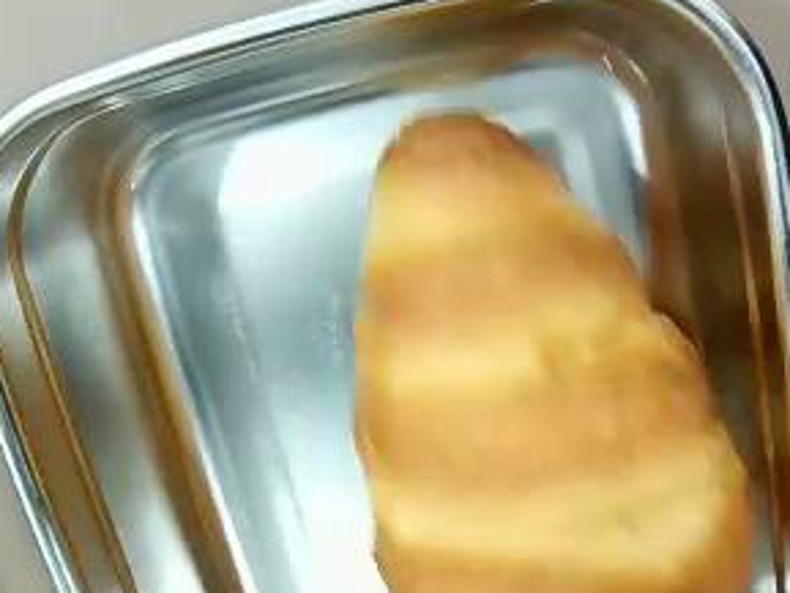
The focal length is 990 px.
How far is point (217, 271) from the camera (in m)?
0.197
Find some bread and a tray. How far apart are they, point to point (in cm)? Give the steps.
Bread: pixel (553, 474), depth ~ 15.0 cm
Tray: pixel (159, 217), depth ~ 18.9 cm
Offset in the image plane ~ 8.5 cm
Depth offset = 18.9 - 15.0 = 3.9 cm
Total distance = sqrt(offset in the image plane**2 + depth offset**2) = sqrt(8.5**2 + 3.9**2) = 9.4 cm
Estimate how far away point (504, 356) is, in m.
0.148
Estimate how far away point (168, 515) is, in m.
0.192
